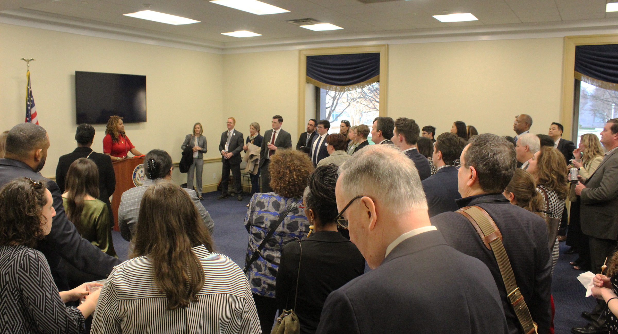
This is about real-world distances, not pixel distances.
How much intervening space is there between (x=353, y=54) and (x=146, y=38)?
12.7 feet

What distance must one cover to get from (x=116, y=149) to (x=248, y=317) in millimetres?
5970

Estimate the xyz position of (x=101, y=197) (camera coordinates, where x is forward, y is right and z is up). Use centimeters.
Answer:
(425, -208, -30)

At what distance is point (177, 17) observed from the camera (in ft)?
22.0

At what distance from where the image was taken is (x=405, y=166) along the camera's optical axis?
0.98 metres

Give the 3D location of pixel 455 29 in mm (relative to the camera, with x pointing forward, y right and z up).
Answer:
(7055, 2434, 2289)

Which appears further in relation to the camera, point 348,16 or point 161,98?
point 161,98

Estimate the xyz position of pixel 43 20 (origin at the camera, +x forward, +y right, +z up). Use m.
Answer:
(6.28, -3.92, 2.17)

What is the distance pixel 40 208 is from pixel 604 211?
433cm

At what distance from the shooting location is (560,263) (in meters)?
4.93

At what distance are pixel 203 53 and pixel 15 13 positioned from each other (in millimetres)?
3671

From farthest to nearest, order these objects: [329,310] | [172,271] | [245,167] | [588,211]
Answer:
[245,167] → [588,211] → [172,271] → [329,310]

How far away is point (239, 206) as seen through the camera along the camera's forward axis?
7957 mm

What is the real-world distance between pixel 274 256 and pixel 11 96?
19.0ft

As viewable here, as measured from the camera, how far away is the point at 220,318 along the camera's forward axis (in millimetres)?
1304

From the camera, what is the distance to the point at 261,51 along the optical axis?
9.05m

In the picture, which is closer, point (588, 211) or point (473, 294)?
point (473, 294)

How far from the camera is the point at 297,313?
1.78 m

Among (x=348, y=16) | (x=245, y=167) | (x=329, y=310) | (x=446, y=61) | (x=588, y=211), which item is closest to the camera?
(x=329, y=310)

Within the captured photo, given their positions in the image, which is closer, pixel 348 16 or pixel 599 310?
pixel 599 310

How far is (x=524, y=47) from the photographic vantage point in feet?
22.5

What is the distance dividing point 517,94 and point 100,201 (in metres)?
6.60

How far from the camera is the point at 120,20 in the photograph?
6805 millimetres
